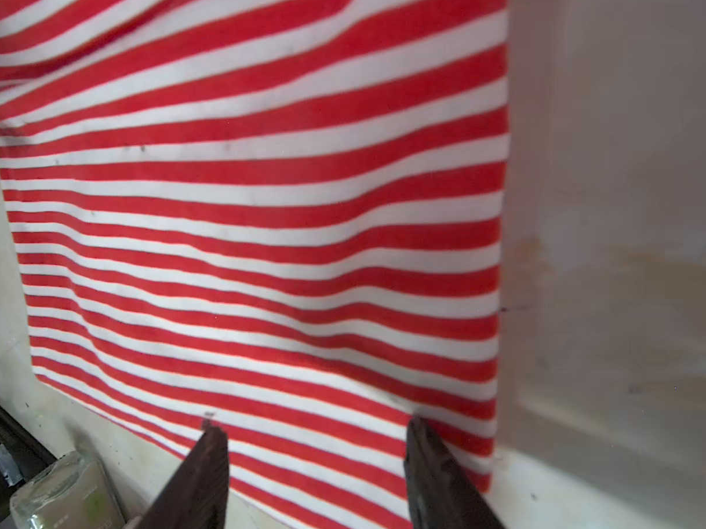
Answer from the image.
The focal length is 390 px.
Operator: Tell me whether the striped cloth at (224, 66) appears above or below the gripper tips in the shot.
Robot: above
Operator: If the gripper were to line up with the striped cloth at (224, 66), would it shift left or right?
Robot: left
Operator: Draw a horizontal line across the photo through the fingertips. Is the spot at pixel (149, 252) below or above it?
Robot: above
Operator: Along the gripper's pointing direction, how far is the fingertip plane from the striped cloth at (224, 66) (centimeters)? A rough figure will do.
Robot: 3 cm
